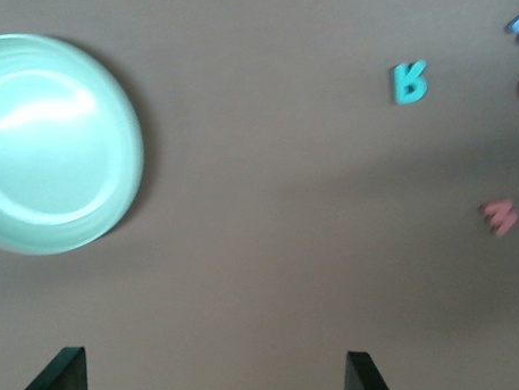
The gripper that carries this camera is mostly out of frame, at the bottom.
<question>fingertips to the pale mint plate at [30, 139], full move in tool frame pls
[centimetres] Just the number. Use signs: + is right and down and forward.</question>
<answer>-19.3, -10.3, 26.1</answer>
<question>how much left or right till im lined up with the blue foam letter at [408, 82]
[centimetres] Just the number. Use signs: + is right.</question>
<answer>15.9</answer>
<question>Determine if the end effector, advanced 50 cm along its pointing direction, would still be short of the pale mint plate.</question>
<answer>No.</answer>
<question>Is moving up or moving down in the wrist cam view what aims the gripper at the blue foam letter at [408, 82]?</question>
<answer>up</answer>
